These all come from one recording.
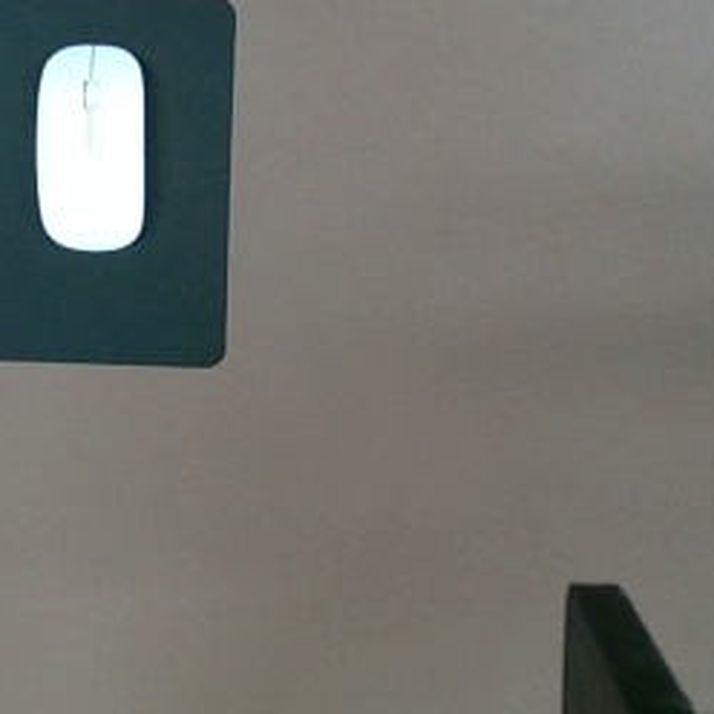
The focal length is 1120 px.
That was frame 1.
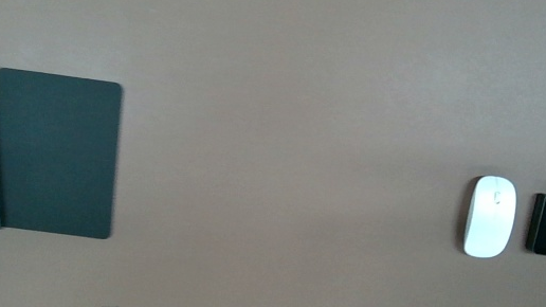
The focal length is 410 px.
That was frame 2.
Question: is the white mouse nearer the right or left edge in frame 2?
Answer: right

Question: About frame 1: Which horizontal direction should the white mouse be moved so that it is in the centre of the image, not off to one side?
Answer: right

